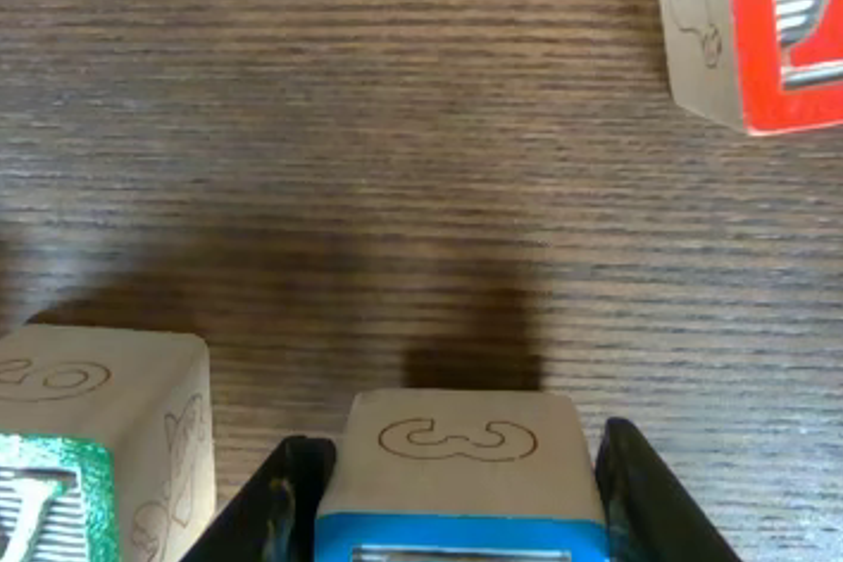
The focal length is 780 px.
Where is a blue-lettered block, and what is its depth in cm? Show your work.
Position in the image: (463, 534)
Edges: (320, 511), (601, 511)
Size in the image = 601 - 320 = 281 px
True size ≈ 2.8 cm
Distance from the camera = focal length * true size / size in the image = 780 * 2.8 / 281 = 7.8 cm
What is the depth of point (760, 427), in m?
0.112
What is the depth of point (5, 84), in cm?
10.9
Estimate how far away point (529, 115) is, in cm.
10.4
